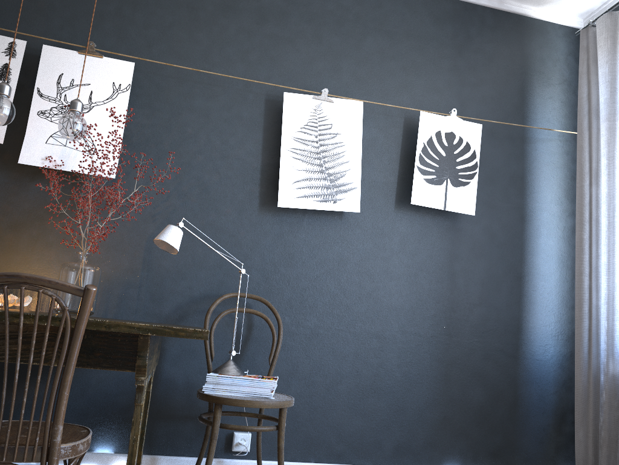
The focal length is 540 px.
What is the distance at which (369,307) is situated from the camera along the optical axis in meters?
3.02

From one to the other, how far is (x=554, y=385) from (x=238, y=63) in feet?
8.71

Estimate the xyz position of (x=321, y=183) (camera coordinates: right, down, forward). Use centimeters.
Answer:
(7, -32, 297)

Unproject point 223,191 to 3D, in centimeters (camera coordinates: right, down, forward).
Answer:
(-47, -27, 294)

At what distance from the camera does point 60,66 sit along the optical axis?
2754 mm

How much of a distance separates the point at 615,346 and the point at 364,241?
143 centimetres

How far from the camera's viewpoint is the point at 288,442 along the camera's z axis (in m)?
2.82

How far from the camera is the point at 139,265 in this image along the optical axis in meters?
2.79

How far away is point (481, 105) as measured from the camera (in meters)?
3.38

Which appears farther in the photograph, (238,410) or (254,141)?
(254,141)

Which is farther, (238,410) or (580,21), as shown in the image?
(580,21)

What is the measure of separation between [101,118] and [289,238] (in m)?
1.16

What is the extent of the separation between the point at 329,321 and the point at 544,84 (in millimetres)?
2119

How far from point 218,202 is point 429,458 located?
6.01 feet

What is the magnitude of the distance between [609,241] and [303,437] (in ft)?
6.45

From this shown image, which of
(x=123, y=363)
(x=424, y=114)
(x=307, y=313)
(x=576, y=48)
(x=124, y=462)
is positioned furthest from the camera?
(x=576, y=48)

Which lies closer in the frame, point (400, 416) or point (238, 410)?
point (238, 410)

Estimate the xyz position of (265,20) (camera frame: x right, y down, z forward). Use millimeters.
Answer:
(-260, -1292, 3143)

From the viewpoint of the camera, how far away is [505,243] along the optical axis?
327 cm

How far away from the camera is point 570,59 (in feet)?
11.8

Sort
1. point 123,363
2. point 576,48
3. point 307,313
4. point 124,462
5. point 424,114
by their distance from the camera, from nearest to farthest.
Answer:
point 123,363, point 124,462, point 307,313, point 424,114, point 576,48

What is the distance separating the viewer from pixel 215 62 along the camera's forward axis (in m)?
3.04

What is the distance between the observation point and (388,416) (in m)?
2.96
